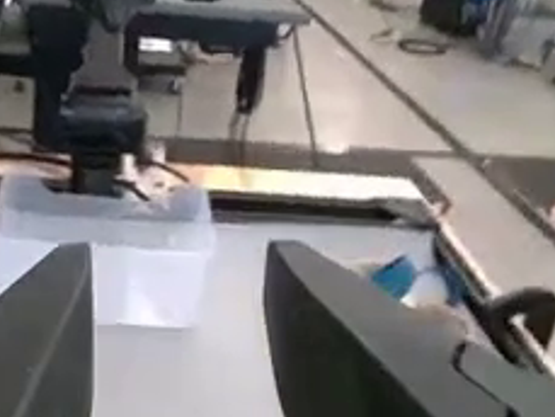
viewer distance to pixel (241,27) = 52.4 in
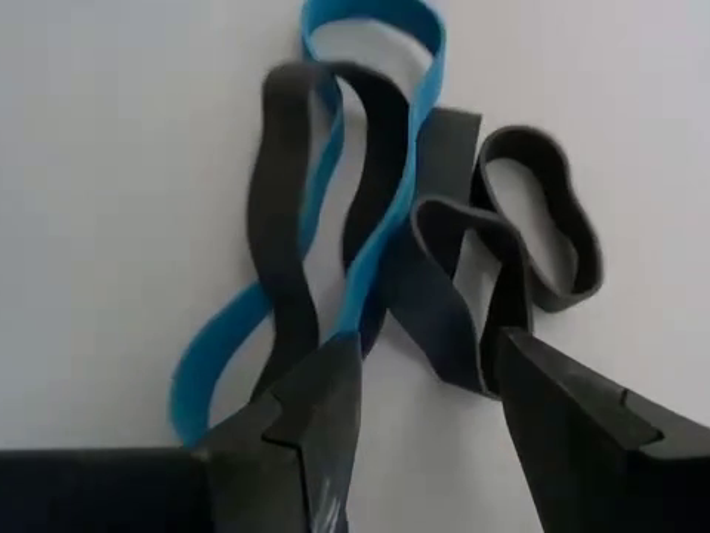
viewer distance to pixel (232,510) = 1.6 in
